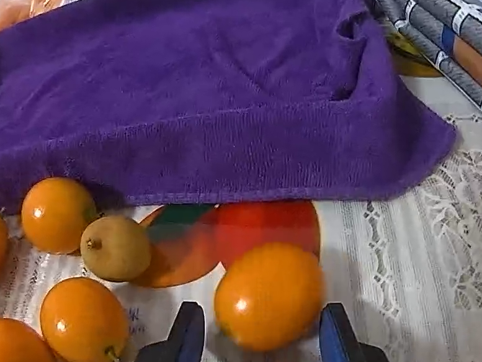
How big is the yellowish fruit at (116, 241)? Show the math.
Actual size ≈ 2.5 cm
Edge pixels: (116, 214), (116, 282)
Size in the image = 282 - 214 = 68 px
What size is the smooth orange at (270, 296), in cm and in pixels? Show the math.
Actual size ≈ 3.4 cm
Edge pixels: (213, 296), (324, 296)
Size in the image = 324 - 213 = 111 px
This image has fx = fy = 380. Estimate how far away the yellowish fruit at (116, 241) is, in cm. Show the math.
Distance from the camera = focal length * actual size / size in the image = 380 * 2.5 / 68 = 14.0 cm
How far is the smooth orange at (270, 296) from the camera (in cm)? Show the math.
Distance from the camera = focal length * actual size / size in the image = 380 * 3.4 / 111 = 11.6 cm
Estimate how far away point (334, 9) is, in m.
0.200
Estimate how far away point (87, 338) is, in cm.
11.1
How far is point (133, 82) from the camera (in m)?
0.225
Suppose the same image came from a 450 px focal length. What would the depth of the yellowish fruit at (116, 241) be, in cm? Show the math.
Distance from the camera = focal length * actual size / size in the image = 450 * 2.5 / 68 = 16.5 cm
